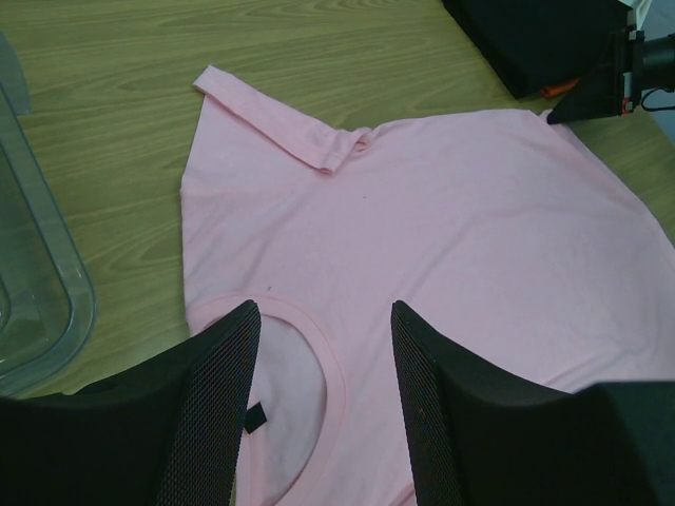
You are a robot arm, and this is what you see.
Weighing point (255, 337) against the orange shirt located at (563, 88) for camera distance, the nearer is point (255, 337).
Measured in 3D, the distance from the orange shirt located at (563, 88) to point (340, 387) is 539 mm.
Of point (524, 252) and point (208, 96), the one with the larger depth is point (524, 252).
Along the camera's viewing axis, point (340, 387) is 353 mm out.
